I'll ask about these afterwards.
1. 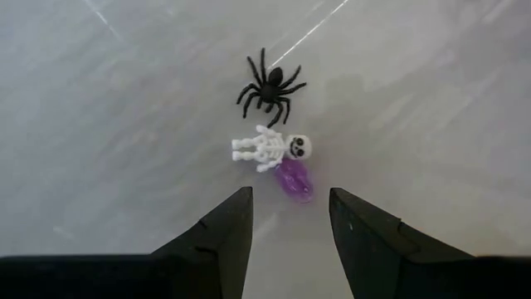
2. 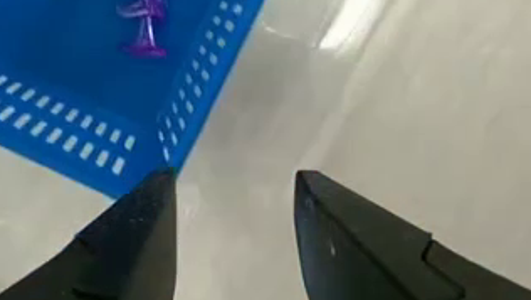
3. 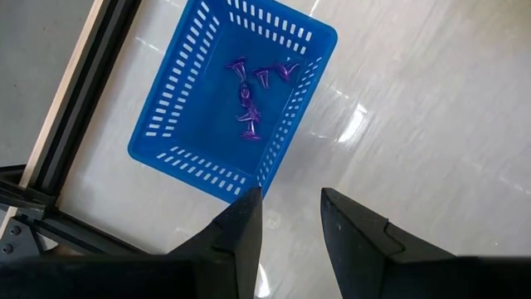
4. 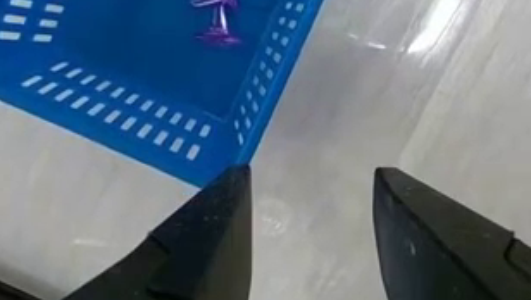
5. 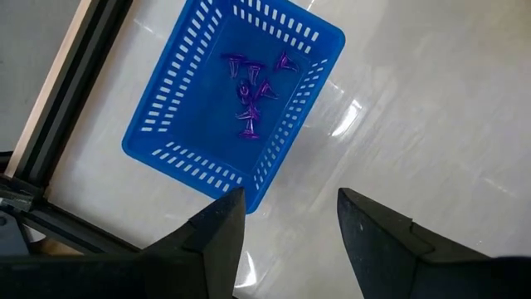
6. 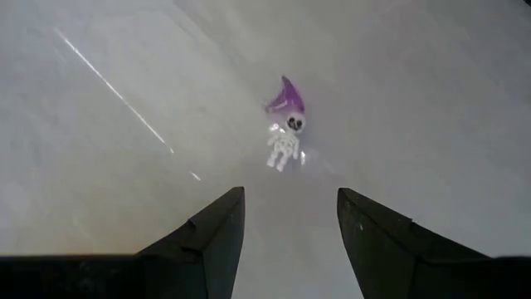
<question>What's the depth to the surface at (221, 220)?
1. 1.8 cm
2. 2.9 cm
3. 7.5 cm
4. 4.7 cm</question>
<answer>3</answer>
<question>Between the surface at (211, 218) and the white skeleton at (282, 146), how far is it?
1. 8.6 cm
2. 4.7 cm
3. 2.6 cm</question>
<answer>1</answer>
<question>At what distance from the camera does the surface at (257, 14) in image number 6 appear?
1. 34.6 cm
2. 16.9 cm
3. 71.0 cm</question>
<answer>2</answer>
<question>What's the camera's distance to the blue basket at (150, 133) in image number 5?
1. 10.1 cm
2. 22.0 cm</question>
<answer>2</answer>
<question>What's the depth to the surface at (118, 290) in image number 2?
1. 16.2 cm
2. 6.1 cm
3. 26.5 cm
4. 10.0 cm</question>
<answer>2</answer>
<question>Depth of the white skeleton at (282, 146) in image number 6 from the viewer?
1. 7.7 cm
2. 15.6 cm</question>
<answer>2</answer>
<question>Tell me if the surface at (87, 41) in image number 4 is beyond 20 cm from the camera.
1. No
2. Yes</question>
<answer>2</answer>
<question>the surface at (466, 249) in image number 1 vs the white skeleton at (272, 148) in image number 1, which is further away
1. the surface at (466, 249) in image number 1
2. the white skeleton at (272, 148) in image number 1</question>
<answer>1</answer>
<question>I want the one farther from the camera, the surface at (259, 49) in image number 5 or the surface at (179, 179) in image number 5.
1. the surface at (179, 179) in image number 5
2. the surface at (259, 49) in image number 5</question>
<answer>2</answer>
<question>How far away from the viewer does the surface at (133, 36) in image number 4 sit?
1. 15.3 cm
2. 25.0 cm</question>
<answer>2</answer>
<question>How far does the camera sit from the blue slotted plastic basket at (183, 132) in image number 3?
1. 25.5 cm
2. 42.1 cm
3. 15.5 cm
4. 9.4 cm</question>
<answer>1</answer>
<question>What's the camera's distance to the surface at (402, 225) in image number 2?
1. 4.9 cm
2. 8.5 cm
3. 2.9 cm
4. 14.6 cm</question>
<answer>2</answer>
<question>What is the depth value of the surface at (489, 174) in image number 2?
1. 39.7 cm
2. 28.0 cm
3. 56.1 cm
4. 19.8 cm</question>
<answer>2</answer>
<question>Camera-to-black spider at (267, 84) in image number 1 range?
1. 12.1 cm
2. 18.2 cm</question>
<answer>1</answer>
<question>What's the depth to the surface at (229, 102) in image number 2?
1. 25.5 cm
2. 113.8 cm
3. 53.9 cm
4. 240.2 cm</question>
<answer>1</answer>
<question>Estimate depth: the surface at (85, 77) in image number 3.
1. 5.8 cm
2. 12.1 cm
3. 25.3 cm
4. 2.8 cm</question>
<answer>3</answer>
